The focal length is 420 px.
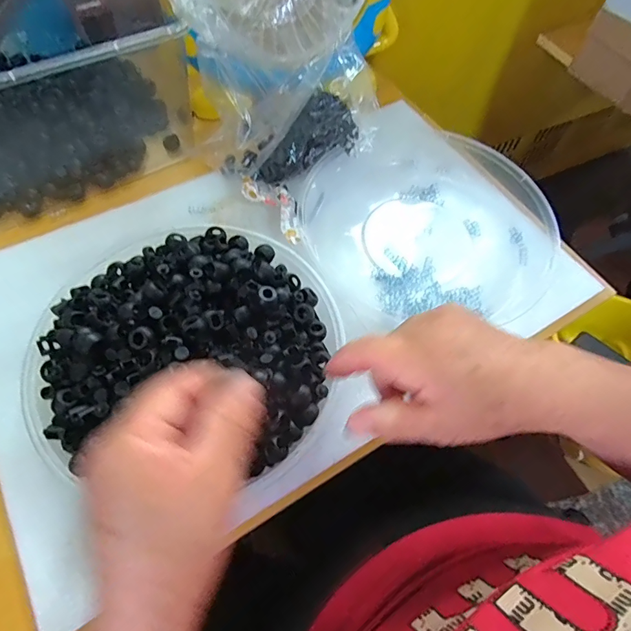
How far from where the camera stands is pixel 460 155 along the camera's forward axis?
48.6cm

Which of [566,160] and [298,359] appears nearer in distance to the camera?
[298,359]

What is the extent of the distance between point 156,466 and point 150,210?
1.092 ft

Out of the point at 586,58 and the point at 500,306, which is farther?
the point at 586,58

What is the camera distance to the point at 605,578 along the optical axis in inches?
7.60

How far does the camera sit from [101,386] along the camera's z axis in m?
0.28

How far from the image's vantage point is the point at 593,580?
19.4 centimetres

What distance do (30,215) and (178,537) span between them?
16.15 inches

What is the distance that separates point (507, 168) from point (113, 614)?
46.6cm

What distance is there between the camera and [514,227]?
1.426 feet

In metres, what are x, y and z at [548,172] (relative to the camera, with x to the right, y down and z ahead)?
(0.683, -0.419, 1.241)

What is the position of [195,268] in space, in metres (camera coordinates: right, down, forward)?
(-0.091, -0.035, 0.320)

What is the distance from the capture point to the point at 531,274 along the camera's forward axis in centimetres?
41.0

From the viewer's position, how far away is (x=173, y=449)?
0.18 meters

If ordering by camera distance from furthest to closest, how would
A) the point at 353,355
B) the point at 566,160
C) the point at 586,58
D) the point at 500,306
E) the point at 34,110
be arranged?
1. the point at 566,160
2. the point at 586,58
3. the point at 34,110
4. the point at 500,306
5. the point at 353,355

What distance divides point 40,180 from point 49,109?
0.11 m

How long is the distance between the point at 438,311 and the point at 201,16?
10.24 inches

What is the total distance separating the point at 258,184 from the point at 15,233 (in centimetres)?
25.1

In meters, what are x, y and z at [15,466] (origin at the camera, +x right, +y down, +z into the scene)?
(-0.220, 0.111, 0.311)

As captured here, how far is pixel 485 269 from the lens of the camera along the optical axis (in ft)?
1.33

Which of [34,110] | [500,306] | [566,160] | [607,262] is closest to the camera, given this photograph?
[500,306]

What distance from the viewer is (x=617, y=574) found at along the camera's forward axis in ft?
0.64

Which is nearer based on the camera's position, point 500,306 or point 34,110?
point 500,306
